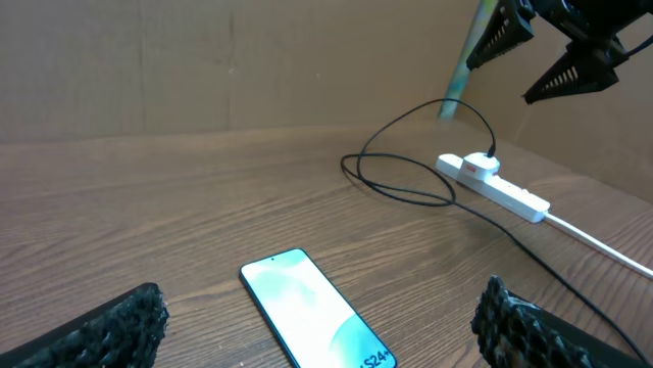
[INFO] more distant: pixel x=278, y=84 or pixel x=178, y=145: pixel x=278, y=84
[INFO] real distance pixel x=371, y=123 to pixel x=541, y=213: 44.9cm
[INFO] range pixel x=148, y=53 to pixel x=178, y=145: 14.9cm
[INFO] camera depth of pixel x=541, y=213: 53.1cm
